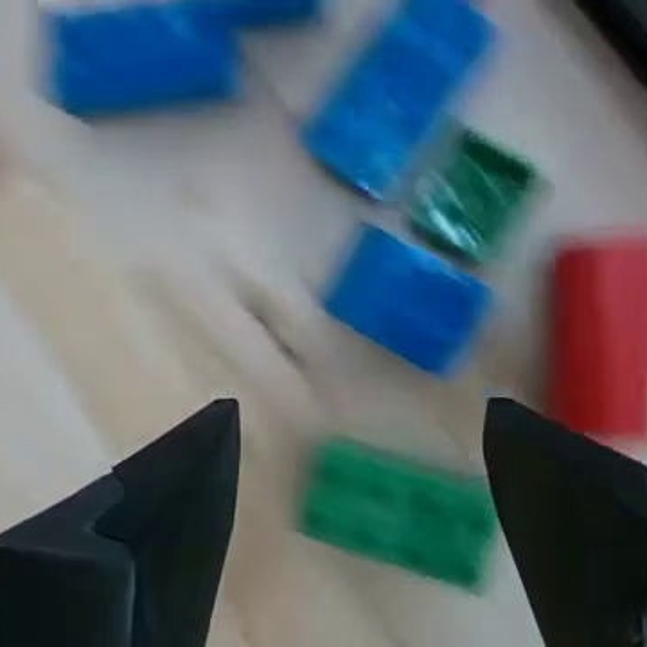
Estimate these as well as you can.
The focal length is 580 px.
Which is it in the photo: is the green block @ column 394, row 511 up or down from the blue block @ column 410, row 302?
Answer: down
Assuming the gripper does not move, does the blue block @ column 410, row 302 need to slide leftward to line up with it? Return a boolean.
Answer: true
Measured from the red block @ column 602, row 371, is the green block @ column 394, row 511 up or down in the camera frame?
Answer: down
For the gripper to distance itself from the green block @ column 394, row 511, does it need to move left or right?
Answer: left
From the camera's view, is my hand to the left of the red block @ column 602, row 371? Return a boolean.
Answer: true
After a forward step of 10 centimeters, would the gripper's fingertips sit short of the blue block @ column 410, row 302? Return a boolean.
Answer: false
